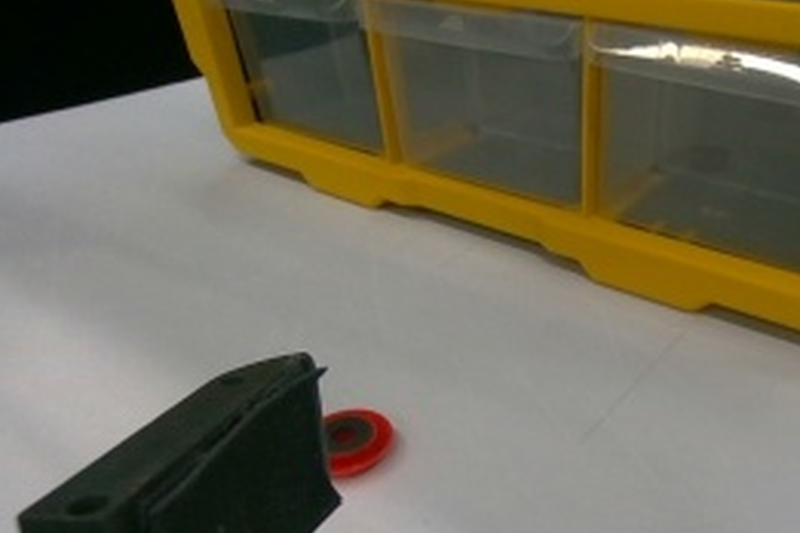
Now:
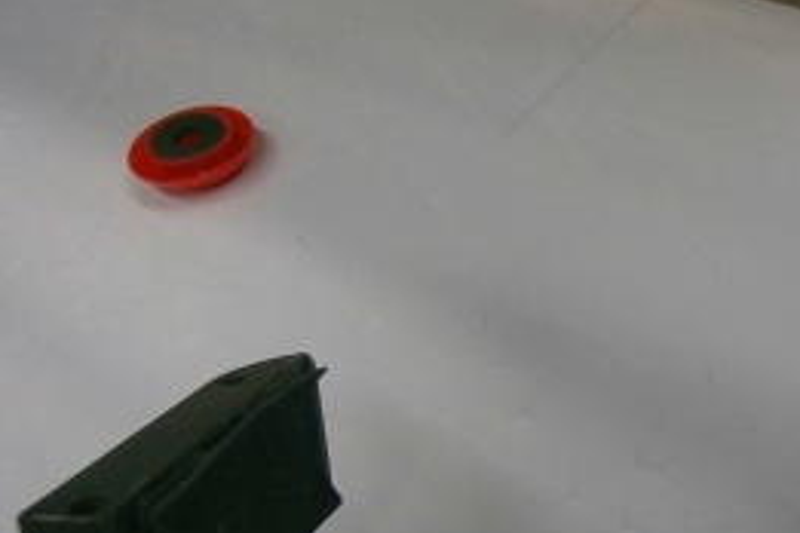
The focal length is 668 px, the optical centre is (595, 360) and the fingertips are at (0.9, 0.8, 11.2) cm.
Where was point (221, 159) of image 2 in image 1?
[368, 454]
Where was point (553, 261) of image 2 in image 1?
out of view
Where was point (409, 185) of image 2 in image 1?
[509, 479]
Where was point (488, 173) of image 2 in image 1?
[569, 470]
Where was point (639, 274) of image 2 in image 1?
out of view
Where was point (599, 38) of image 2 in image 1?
[648, 364]
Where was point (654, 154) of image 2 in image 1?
[695, 459]
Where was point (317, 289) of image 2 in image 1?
out of view
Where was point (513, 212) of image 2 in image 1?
[588, 503]
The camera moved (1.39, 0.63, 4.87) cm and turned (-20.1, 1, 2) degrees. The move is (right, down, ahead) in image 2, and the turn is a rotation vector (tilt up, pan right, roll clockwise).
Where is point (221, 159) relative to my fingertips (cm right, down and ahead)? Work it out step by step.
Match in image 1: (368, 454)
Lens distortion: small
With the camera's turn undone = (368, 454) rotated by (20.1, -1, -2) degrees = (352, 225)
Disparity in x = 352 - 221 = 131 px
Pixels from centre = 352 - 595 = -243 px
Depth = (focal length * move right - pixels from centre * move ahead) / disparity = (668 * 1.39 - (-243) * 4.87) / 131 = (928.52 - (-1183.41)) / 131 = 2111.93 / 131 = 16.1 cm
Right of the camera = (x - centre x) * depth / focal length = (221 - 595) * 16.1 / 668 = -9.0 cm
Down from the camera = (y - centre y) * depth / focal length = (159 - 360) * 16.1 / 668 = -4.8 cm
From the fingertips = (right, down, depth) - fingertips = (-9.0, -4.8, 16.1) - (0.9, 0.8, 11.2) = (-9.9, -5.6, 4.9) cm
Between the fingers? no
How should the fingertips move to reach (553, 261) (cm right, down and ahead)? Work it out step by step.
Match in image 1: out of view, so can't triangulate
Depth by eye ≈ 14.4 cm
Right of the camera = (x - centre x) * depth / focal length = (553 - 595) * 14.4 / 668 = -0.9 cm
Down from the camera = (y - centre y) * depth / focal length = (261 - 360) * 14.4 / 668 = -2.1 cm
From the fingertips = (right, down, depth) - fingertips = (-0.9, -2.1, 14.4) - (0.9, 0.8, 11.2) = (-1.8, -2.9, 3.2) cm
Between the fingers? no
